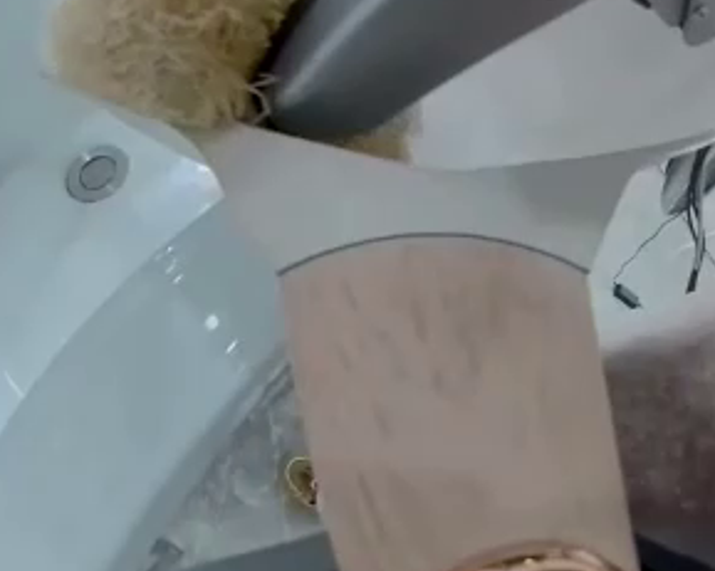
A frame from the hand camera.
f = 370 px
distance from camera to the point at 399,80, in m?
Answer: 0.068
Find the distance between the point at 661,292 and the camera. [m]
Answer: 1.275
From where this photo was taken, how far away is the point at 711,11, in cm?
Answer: 6.6
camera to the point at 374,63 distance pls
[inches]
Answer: 2.5
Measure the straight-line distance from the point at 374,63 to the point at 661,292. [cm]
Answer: 179.1
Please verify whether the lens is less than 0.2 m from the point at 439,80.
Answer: yes
